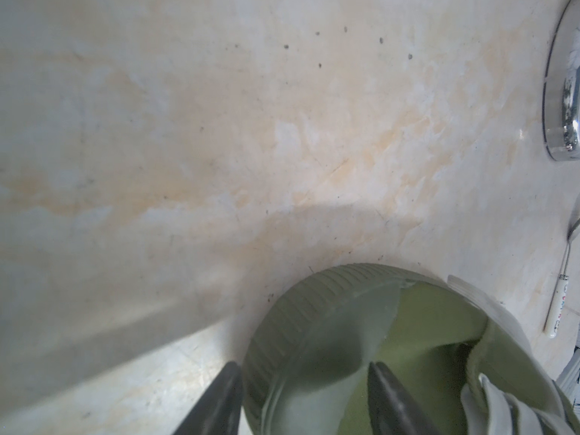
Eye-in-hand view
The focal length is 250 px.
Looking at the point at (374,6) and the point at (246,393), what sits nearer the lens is the point at (246,393).
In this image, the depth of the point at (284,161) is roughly 11cm.
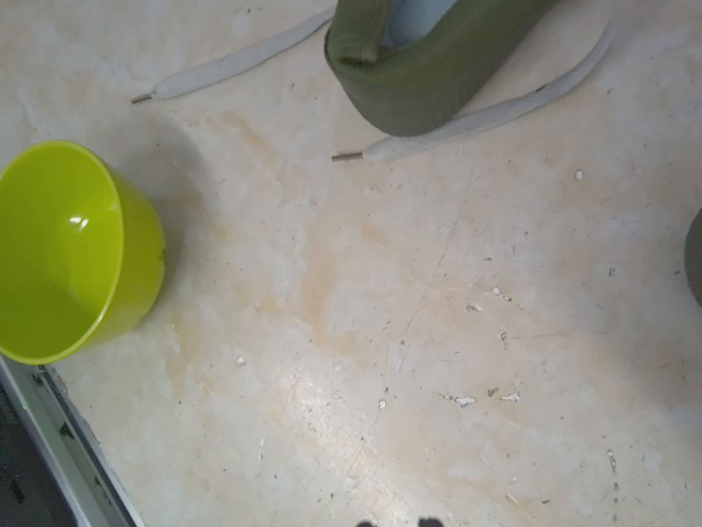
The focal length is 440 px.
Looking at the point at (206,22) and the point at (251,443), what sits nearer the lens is the point at (251,443).
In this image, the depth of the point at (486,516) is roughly 20cm.
